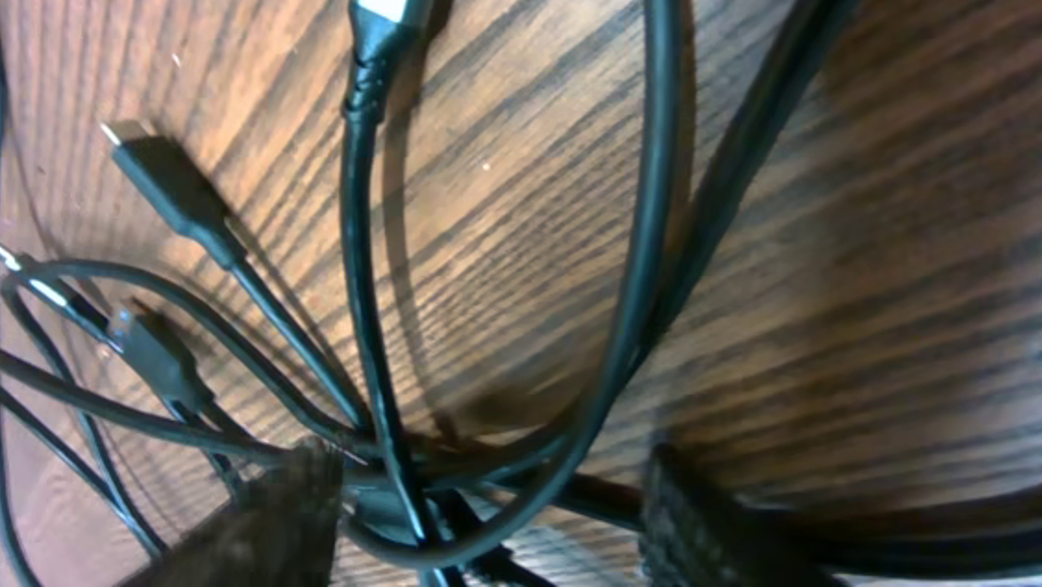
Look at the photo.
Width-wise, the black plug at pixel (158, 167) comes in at 1.3 cm.
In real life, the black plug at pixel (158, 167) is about 4.2 cm long.
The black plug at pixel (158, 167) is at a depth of 12.9 cm.
